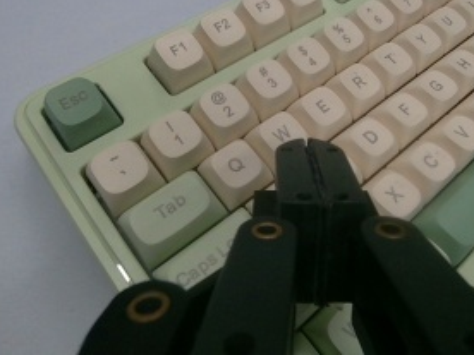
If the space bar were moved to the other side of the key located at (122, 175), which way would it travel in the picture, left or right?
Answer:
Left.
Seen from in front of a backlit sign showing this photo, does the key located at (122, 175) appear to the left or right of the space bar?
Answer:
Left.
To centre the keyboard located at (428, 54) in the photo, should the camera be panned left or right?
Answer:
Right.
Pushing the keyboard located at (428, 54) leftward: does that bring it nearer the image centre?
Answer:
Yes.
